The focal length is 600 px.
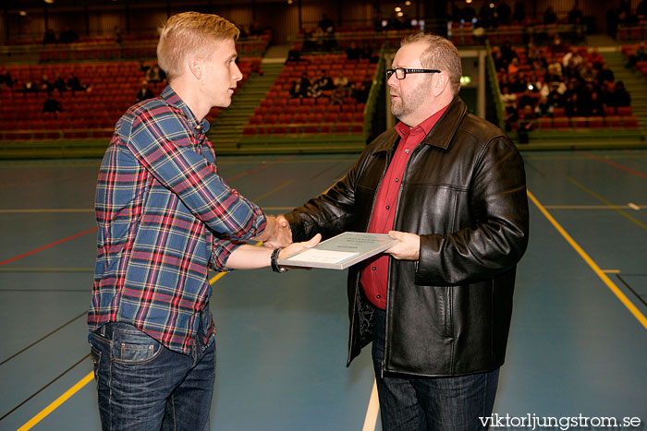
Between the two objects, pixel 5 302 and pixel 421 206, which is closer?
pixel 421 206

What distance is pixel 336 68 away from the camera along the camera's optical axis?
26344 millimetres

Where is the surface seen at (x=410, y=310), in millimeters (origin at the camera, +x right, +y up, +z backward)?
(335, -365, -2305)

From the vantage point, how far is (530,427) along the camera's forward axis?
3.54 metres

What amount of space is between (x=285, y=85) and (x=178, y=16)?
24.4 m

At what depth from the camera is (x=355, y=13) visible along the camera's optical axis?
113 feet

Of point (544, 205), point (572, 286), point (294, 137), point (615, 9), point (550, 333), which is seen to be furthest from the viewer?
point (615, 9)

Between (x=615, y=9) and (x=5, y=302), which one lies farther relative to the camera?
(x=615, y=9)

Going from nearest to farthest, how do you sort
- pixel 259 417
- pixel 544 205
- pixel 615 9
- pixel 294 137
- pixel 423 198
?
pixel 423 198
pixel 259 417
pixel 544 205
pixel 294 137
pixel 615 9

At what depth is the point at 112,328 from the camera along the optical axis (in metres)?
2.02

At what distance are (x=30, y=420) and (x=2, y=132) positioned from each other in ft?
74.8

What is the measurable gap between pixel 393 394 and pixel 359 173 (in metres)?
1.02

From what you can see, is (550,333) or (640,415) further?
(550,333)

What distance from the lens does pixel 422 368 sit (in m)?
2.29

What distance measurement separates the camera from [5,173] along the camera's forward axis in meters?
17.3

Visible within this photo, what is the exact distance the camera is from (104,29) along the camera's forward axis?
36.7 metres

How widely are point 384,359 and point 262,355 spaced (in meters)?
2.38

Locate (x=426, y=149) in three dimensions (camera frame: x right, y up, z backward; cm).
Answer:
(41, 26, -238)

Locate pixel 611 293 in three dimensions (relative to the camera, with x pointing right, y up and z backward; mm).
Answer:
(2751, -742, -5742)

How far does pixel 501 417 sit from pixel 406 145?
2.01 metres

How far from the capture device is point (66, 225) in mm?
9617

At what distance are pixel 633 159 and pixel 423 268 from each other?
16.8 meters

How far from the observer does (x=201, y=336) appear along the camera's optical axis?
2219 millimetres
